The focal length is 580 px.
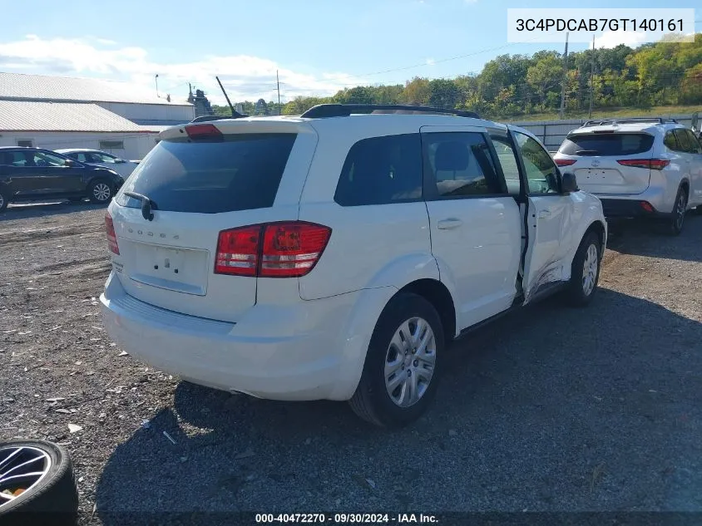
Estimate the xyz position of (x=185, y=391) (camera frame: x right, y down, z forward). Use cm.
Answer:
(-114, 89, 401)

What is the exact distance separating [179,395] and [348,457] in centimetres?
137

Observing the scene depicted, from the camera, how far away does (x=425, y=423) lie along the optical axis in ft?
11.8

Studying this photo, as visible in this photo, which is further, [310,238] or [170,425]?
[170,425]

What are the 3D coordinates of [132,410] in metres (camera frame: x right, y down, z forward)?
(-1.41, 0.96, 3.75)

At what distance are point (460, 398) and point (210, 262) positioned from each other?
1.97 metres

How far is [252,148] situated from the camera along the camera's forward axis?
10.4ft

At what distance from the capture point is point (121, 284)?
360cm

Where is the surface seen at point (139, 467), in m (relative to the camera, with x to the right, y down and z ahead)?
(-1.14, 1.11, 3.14)

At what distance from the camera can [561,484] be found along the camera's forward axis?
294 centimetres

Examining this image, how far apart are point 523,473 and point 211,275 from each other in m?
1.93

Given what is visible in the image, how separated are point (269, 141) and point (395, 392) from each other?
1627 millimetres

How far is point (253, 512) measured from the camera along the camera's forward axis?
2777 mm

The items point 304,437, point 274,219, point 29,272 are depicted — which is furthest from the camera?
point 29,272

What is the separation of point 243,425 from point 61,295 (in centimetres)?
388

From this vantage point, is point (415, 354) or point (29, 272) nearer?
point (415, 354)

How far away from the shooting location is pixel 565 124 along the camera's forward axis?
3820 cm

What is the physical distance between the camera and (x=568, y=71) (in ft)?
239

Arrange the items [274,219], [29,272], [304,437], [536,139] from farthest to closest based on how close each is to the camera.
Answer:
[29,272] → [536,139] → [304,437] → [274,219]

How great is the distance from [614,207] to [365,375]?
22.5 ft

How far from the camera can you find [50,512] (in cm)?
247

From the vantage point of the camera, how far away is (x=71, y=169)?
16.2m
